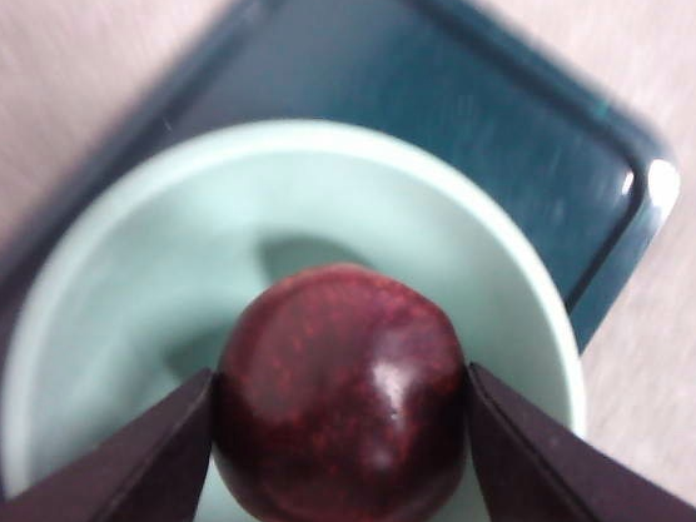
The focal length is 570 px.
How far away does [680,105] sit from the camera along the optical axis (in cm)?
21.9

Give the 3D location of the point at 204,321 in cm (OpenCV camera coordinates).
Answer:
(-4.5, 1.9, 17.8)

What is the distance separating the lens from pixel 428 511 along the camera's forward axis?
0.112 meters

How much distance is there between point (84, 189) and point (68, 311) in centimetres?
7.3

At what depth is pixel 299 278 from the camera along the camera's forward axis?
12.5 cm

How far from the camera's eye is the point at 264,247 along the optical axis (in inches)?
6.96

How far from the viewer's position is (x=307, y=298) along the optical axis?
0.119m

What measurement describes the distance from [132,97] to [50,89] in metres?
0.028

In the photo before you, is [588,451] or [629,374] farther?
[629,374]

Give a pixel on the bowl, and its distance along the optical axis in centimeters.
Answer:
[120, 233], 14.0 centimeters

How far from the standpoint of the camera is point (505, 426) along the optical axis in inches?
3.77

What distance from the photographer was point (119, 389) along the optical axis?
154 millimetres

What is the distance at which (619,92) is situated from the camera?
21.8cm

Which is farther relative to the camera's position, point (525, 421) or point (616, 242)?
point (616, 242)

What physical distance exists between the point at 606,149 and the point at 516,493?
15.4 cm

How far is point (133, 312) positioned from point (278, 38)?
0.379 feet

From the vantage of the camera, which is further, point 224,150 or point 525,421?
point 224,150

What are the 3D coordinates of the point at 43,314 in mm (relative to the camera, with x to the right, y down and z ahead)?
(-68, 12, 128)
